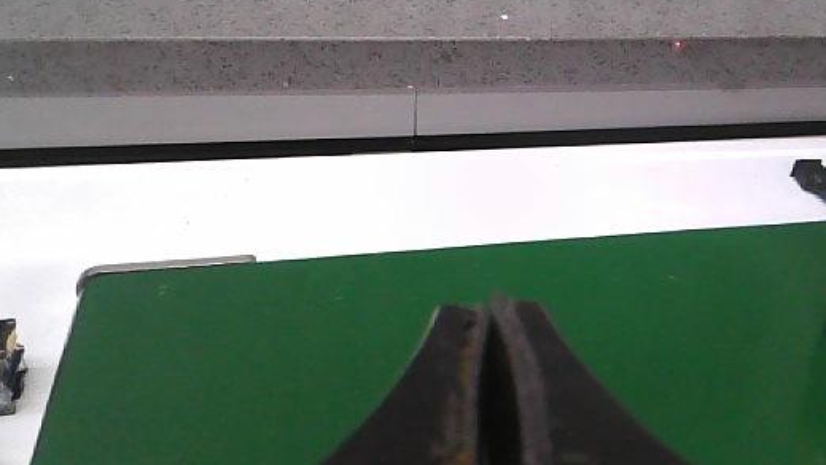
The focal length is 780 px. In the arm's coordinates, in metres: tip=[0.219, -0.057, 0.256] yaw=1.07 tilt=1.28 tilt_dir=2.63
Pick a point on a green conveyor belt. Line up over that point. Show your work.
Green conveyor belt: at (207, 384)
Spot straight below the gripper: below the picture
Offset right in the picture ≈ -0.099 m
Offset up in the picture ≈ 0.136 m
Picture right, in the arm's axes = (cos(yaw), sin(yaw)) = (cos(1.07), sin(1.07)) = (0.480, 0.877)
Picture up, in the arm's axes = (-sin(yaw), cos(yaw)) = (-0.877, 0.480)
Move = offset right × picture right + offset up × picture up = -0.099 × (0.480, 0.877) + 0.136 × (-0.877, 0.480) = (-0.167, -0.022) m
Goal = tip + move = (0.219, -0.057) + (-0.167, -0.022) = (0.052, -0.079) m
Distance to move = √((-0.167)² + (-0.022)²) = 0.168 m
Lined up before moving (within 0.02 m)? 0.168 ≥ 0.02, so no
